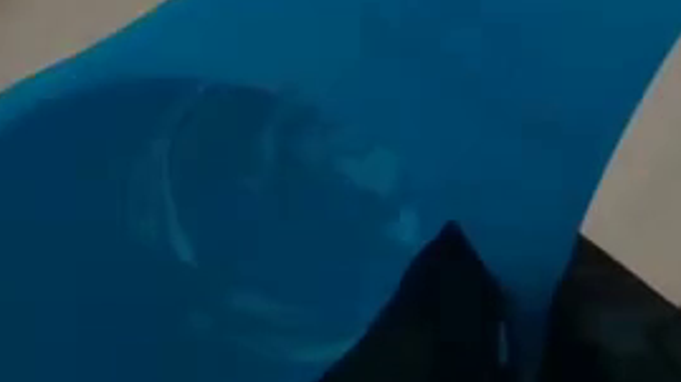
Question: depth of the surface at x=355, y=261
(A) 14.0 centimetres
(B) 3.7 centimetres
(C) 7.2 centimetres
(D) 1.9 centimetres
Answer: (A) 14.0 centimetres

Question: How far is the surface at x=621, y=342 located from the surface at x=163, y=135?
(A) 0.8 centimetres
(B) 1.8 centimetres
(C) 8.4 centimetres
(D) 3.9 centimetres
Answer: (C) 8.4 centimetres

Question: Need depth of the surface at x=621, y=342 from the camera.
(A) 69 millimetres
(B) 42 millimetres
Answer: (A) 69 millimetres

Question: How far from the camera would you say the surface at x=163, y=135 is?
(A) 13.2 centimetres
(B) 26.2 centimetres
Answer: (A) 13.2 centimetres

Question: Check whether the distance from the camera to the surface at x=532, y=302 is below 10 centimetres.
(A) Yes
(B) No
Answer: (A) Yes

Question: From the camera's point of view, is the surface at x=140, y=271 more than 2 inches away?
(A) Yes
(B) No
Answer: (A) Yes

